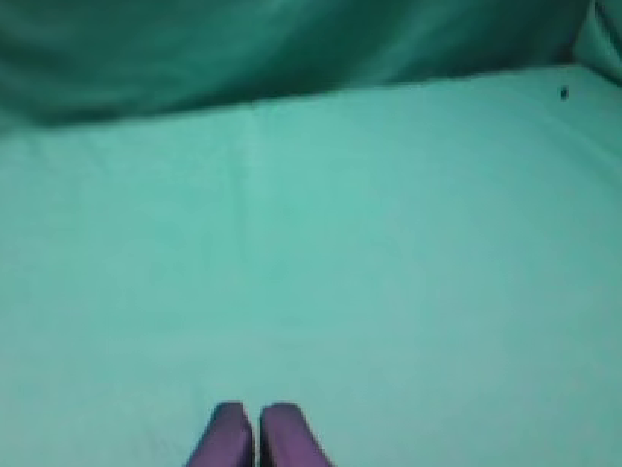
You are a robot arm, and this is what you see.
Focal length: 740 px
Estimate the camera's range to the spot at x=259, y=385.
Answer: about 0.378 m
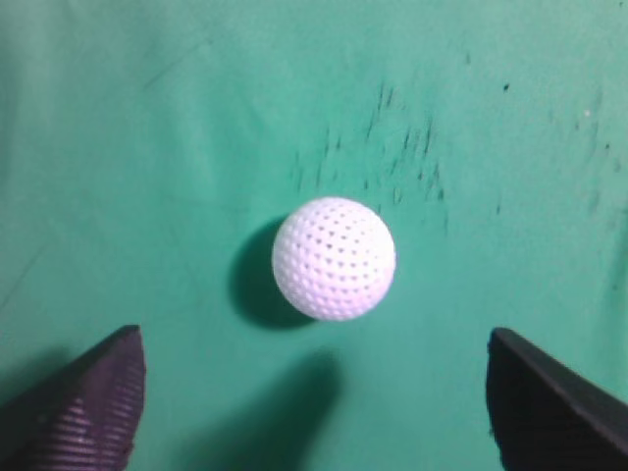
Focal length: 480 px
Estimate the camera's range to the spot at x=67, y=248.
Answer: about 0.179 m
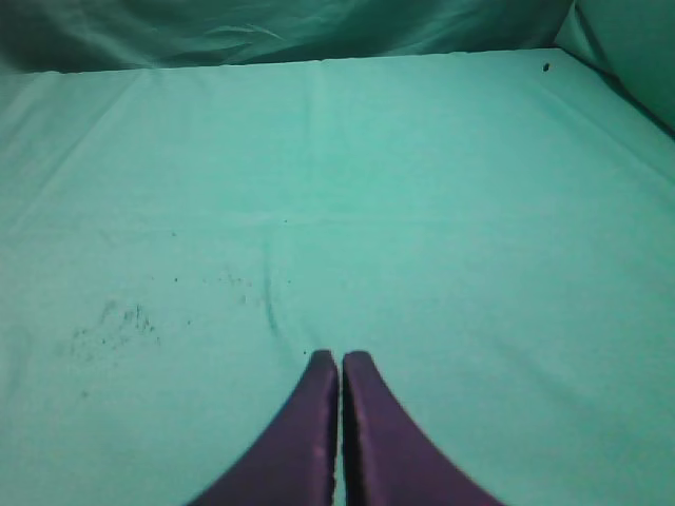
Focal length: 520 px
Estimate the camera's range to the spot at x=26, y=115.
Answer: about 0.586 m
